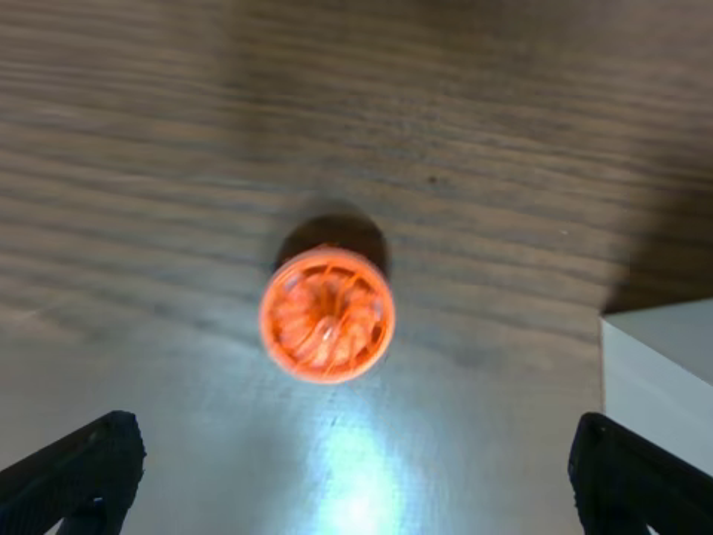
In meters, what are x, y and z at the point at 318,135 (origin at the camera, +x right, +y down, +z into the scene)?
(-0.015, -0.052, 0.190)

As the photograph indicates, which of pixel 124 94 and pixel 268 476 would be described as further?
pixel 268 476

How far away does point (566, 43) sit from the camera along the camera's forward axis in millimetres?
188

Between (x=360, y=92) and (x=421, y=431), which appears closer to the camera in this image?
(x=360, y=92)

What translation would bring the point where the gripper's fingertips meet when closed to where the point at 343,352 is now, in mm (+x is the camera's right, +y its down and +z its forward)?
(-2, -1, 89)

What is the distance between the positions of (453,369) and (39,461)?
17.3cm

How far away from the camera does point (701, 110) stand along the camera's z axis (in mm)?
198

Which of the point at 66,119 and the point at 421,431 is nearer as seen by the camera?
the point at 66,119

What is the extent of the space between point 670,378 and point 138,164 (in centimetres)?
21.1

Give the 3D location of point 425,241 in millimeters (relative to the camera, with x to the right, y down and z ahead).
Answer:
(29, -11, 203)

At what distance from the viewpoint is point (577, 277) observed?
0.21 meters

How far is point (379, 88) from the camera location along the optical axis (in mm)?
188

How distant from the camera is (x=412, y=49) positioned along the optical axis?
18.5 centimetres

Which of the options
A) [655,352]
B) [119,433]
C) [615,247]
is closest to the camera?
[119,433]

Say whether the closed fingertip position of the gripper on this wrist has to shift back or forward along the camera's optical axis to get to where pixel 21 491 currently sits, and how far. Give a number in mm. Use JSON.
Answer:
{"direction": "back", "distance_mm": 31}

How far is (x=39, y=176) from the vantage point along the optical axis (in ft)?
0.61

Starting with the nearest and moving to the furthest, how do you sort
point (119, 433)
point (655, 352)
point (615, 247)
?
point (119, 433) < point (655, 352) < point (615, 247)

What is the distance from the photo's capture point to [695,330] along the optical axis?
0.614 feet

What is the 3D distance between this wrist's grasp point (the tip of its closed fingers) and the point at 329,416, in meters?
0.13

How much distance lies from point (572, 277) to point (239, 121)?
0.15 metres

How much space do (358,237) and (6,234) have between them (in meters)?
0.14

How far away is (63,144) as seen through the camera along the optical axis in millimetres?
184

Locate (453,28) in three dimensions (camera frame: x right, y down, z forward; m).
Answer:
(0.037, -0.091, 0.184)

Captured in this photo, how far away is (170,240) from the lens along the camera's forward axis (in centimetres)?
19.5

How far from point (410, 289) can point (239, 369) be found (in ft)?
0.27

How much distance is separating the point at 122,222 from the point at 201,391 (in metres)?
0.08

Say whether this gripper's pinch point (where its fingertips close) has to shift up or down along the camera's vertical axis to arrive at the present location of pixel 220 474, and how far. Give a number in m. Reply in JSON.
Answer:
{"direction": "down", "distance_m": 0.062}
